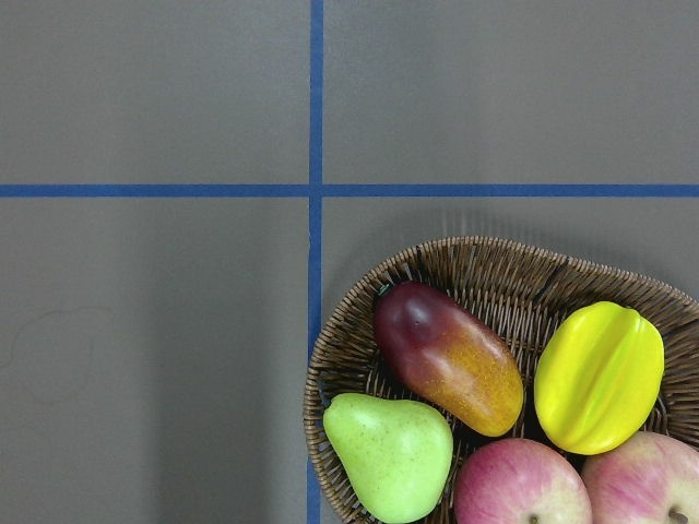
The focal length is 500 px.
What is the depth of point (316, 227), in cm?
39.0
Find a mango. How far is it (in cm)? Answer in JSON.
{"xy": [448, 354], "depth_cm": 32.2}
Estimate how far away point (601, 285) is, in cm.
35.0
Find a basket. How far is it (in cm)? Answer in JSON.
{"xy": [481, 268], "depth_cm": 36.2}
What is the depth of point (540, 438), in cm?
35.0
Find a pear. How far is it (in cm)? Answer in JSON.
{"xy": [390, 452], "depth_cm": 31.1}
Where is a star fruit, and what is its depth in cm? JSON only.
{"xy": [597, 377], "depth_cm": 31.7}
